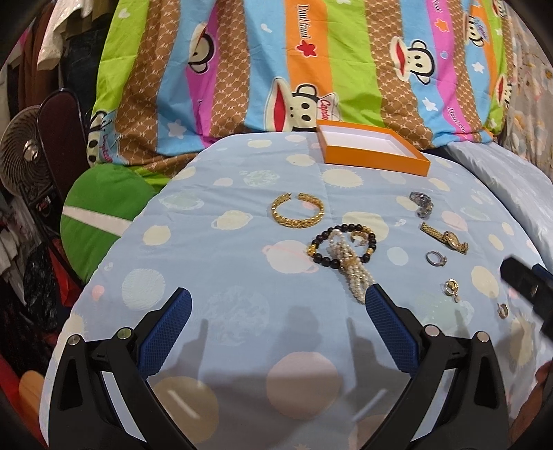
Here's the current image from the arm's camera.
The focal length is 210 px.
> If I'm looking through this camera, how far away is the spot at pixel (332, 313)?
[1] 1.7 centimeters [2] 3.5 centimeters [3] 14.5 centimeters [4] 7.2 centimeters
3
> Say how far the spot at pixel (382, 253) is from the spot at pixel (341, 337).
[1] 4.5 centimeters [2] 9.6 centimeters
2
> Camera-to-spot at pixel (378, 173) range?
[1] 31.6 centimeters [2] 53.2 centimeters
1
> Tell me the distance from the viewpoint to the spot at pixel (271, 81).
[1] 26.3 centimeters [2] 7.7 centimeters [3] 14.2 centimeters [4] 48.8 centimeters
4
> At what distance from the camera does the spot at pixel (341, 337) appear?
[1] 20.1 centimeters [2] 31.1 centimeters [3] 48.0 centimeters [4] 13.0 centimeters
4
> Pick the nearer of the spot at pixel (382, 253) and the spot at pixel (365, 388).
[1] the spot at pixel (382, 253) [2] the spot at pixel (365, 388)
2
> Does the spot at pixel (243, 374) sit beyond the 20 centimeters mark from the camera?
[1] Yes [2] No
2
